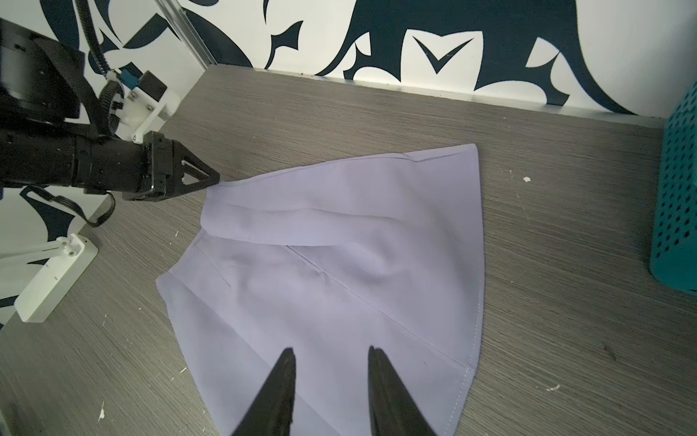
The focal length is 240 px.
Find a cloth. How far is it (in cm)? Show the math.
Location: (332, 261)
Opposite edges: (166, 303), (483, 289)
Apparent span = √((483 - 166)² + (303 - 289)²) = 317 px
True span ≈ 44.4 cm
Distance from the camera = focal length × true span / apparent span = 240 × 44.4 / 317 = 33.6 cm
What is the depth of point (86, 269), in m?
0.47
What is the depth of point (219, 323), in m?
0.34
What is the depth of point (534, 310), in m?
0.25
